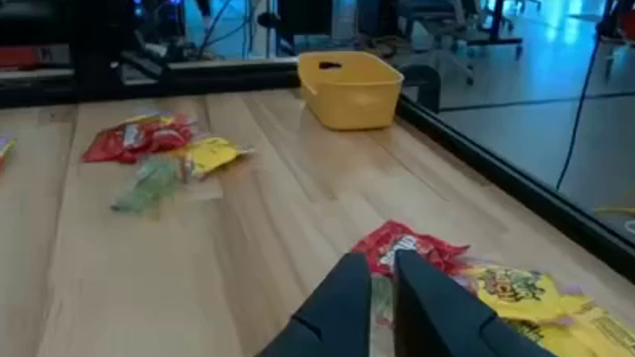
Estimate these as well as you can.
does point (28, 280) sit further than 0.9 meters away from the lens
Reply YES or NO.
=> NO
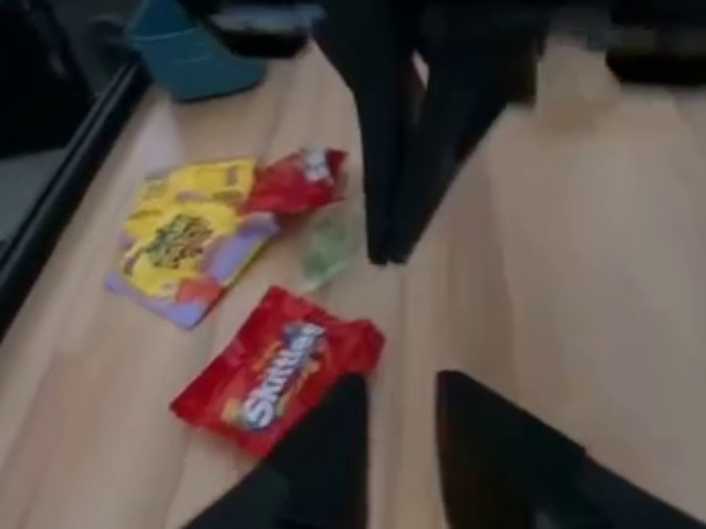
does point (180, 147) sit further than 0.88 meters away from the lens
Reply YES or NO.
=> NO
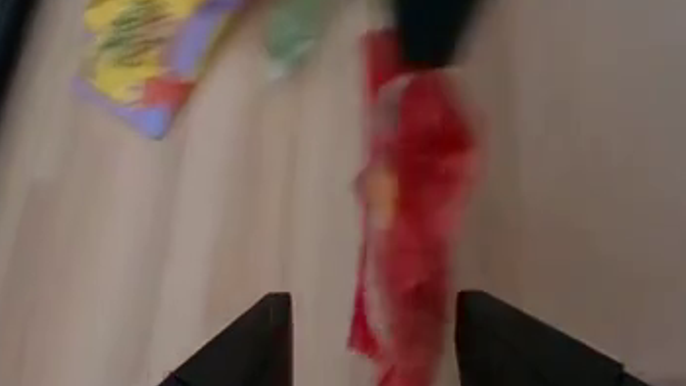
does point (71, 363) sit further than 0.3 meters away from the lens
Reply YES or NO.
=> NO
